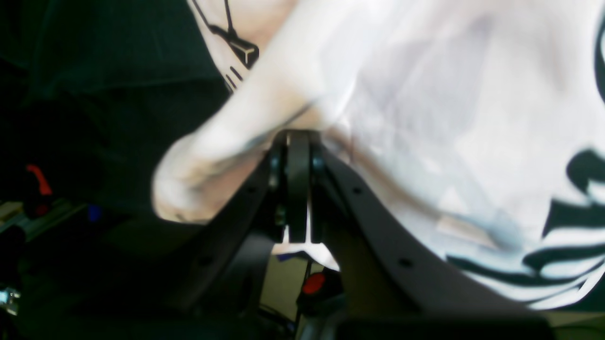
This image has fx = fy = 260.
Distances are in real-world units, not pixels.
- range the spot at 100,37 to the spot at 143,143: 3.7 in.
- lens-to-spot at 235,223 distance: 2.7 in.
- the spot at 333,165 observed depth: 3.7 in.
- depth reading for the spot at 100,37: 8.1 in.
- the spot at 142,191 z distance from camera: 11.9 in.
